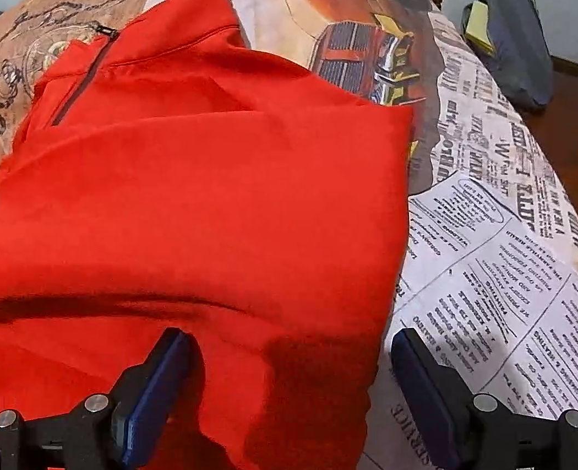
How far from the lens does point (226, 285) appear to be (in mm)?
118

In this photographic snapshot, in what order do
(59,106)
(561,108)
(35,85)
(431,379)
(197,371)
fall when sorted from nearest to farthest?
(431,379)
(197,371)
(59,106)
(35,85)
(561,108)

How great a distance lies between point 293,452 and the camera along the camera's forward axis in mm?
90

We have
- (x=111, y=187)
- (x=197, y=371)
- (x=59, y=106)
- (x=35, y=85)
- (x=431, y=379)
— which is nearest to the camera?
(x=431, y=379)

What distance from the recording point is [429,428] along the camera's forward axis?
2.88 inches

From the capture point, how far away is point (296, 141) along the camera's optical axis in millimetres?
171

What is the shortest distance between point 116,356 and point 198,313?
38 millimetres

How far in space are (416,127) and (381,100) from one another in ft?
0.12

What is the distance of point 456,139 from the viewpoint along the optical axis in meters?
0.20

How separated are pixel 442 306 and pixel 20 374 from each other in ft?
0.61

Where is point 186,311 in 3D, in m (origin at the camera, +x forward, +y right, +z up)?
(0.119, -0.038, -0.028)

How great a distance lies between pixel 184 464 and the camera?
9.0 cm

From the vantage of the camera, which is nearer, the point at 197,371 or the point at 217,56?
the point at 197,371

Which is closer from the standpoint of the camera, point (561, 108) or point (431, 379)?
point (431, 379)

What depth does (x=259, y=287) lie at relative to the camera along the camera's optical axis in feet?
0.39

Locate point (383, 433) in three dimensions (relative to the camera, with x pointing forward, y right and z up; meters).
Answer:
(0.100, 0.033, -0.068)

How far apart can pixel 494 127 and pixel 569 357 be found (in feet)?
0.55

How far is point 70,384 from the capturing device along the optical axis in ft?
0.35

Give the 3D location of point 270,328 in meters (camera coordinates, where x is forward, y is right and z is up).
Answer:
(0.112, -0.006, -0.032)

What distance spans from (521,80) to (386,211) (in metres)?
1.11

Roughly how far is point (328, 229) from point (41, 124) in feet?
0.81

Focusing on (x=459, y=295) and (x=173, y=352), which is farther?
(x=459, y=295)

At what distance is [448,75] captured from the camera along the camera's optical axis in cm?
24.4
